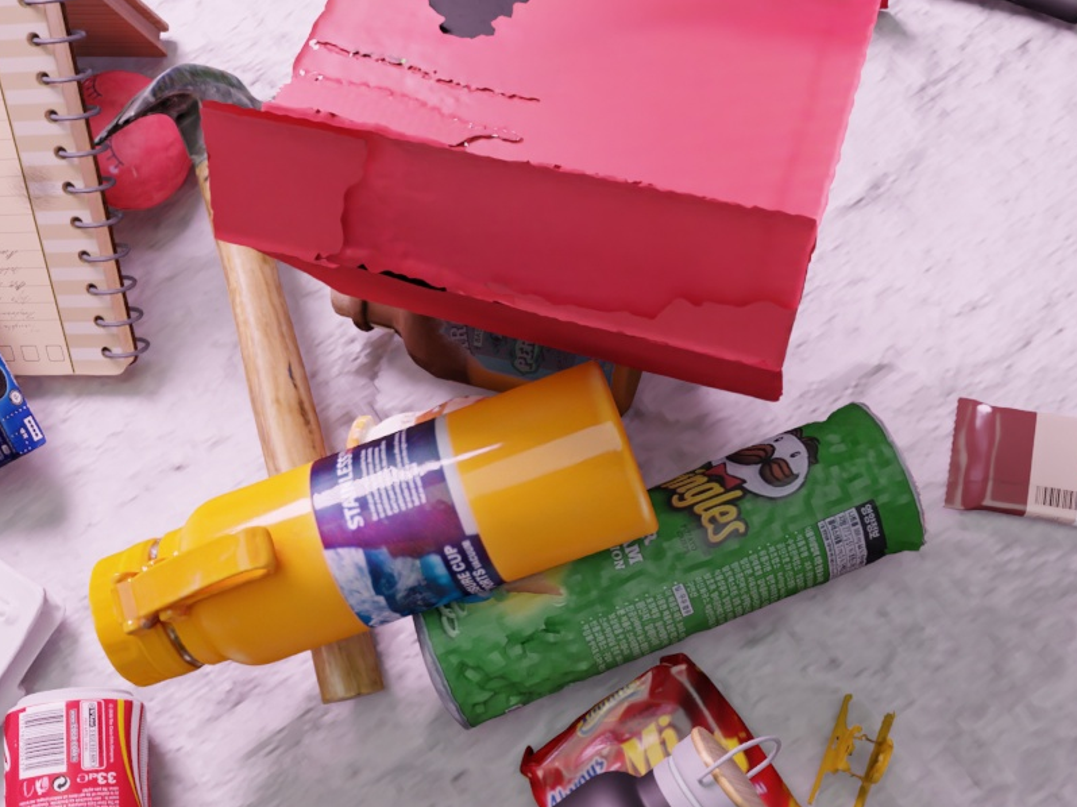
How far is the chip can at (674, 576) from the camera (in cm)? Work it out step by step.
Edges: (424, 660), (908, 468)
Real size parallel to the image plane ≈ 23.4 cm
Size in the image = √((908 − 424)² + (660 − 468)²) = 521 px
Focal length ≈ 1240 px
Depth = focal length × real size / size in the image = 1240 × 23.4 / 521 = 55.7 cm
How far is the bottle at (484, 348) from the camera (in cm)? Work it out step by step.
Edges: (334, 311), (638, 388)
Real size parallel to the image plane ≈ 15.4 cm
Size in the image = √((638 − 334)² + (388 − 311)²) = 314 px
Depth = focal length × real size / size in the image = 1240 × 15.4 / 314 = 60.8 cm
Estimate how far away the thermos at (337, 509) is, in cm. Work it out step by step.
Edges: (97, 638), (627, 444)
Real size parallel to the image plane ≈ 23.5 cm
Size in the image = √((627 − 97)² + (638 − 444)²) = 564 px
Depth = focal length × real size / size in the image = 1240 × 23.5 / 564 = 51.7 cm
